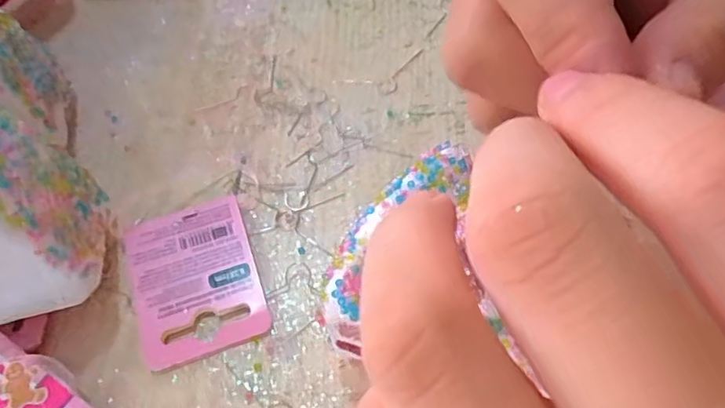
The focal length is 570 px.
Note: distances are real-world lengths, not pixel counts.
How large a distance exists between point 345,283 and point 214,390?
7.2 cm

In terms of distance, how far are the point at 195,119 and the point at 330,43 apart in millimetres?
76

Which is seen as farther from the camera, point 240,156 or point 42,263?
point 240,156

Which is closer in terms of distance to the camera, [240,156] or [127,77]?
[240,156]

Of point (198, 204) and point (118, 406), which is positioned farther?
point (198, 204)

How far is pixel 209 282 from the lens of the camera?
0.687 feet

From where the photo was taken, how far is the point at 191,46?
0.288 metres

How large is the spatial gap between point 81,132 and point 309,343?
0.490ft

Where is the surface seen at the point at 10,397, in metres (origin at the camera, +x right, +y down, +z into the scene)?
(-0.112, 0.061, 0.182)

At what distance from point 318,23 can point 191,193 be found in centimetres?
11.4

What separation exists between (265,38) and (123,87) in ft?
0.238

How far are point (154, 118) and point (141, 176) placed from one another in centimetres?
3.4

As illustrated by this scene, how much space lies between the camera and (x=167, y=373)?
0.195 meters

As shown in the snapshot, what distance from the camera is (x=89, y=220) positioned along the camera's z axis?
20.7 centimetres

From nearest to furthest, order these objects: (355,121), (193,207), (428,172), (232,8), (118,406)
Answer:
(428,172) → (118,406) → (193,207) → (355,121) → (232,8)

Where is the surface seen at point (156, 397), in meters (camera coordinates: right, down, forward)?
(-0.069, 0.065, 0.192)

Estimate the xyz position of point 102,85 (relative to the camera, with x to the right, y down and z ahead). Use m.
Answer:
(-0.125, -0.057, 0.275)

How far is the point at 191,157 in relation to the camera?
0.813ft

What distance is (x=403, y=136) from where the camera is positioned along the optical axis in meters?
0.247

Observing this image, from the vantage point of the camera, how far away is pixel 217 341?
7.80 inches

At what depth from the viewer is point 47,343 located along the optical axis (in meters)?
0.201

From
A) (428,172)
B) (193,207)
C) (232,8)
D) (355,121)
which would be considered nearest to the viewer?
(428,172)

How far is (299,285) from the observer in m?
0.208
